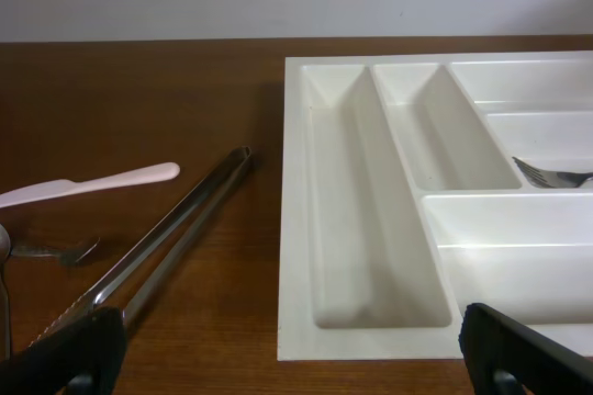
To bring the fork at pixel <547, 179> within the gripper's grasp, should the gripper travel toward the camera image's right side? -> yes
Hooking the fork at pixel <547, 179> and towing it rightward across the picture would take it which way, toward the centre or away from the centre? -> away from the centre
